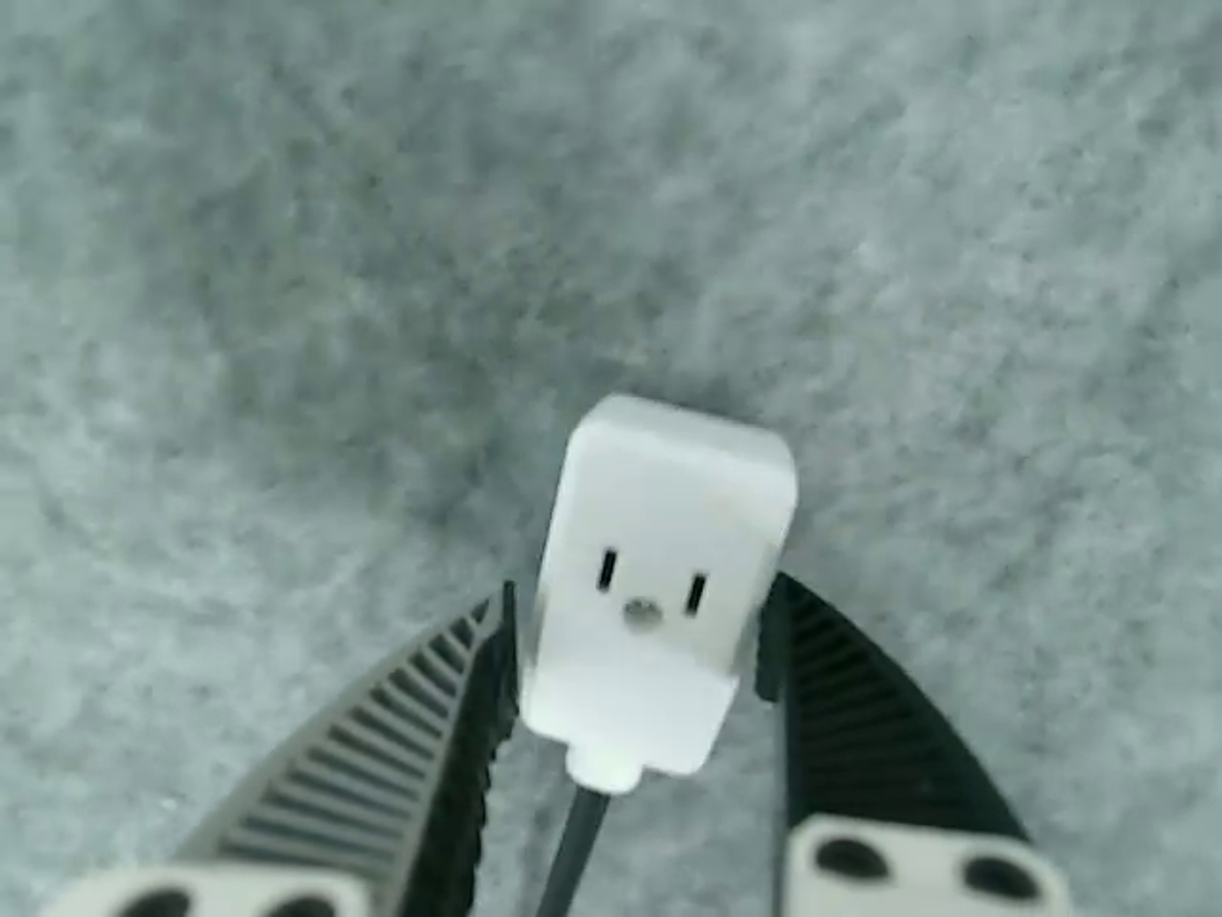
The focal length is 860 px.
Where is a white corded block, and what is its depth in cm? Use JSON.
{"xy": [676, 501], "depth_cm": 11.2}
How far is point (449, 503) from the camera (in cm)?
13.2
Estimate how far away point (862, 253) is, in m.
0.114
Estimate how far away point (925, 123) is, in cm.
10.7
